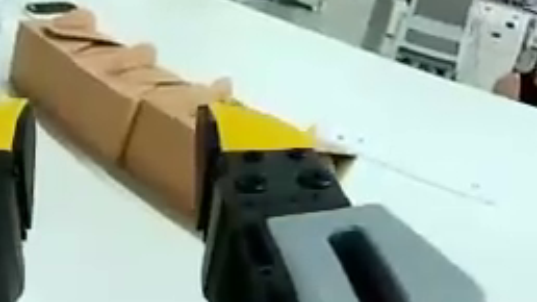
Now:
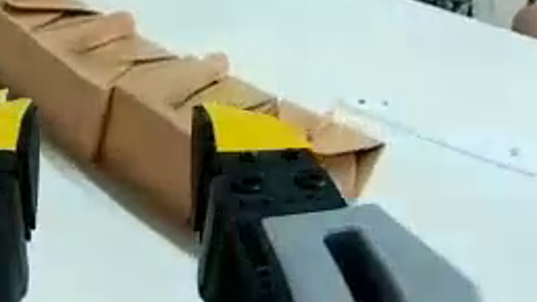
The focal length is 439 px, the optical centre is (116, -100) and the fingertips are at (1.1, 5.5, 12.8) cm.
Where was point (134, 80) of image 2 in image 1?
[157, 96]
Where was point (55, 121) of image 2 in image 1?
[84, 130]
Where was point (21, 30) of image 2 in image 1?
[62, 52]
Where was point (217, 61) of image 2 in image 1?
[223, 85]
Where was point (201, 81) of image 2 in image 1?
[210, 100]
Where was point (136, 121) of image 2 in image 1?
[156, 129]
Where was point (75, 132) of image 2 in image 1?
[103, 139]
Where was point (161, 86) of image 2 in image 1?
[178, 101]
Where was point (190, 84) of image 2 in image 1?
[202, 101]
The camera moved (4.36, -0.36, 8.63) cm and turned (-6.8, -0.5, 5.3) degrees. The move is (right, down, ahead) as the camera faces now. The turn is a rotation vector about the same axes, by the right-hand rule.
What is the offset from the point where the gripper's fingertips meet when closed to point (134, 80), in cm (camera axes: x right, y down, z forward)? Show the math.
Same point in image 1: (157, 96)
Lens distortion: too large to triangulate
Depth by eye ≈ 31.1 cm
Right of the camera ≈ 1.4 cm
Down from the camera ≈ 13.5 cm
Offset = (right, down, depth) - fingertips = (1.4, 13.5, 31.1) - (1.1, 5.5, 12.8) = (0.3, 8.0, 18.3) cm
Would the fingertips close on that exact spot? no
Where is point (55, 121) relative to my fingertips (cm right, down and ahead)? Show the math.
Same point in image 1: (84, 130)
Lens distortion: too large to triangulate
Depth by eye ≈ 34.0 cm
Right of the camera ≈ -5.2 cm
Down from the camera ≈ 19.0 cm
Offset = (right, down, depth) - fingertips = (-5.2, 19.0, 34.0) - (1.1, 5.5, 12.8) = (-6.3, 13.5, 21.2) cm
Would the fingertips close on that exact spot? no
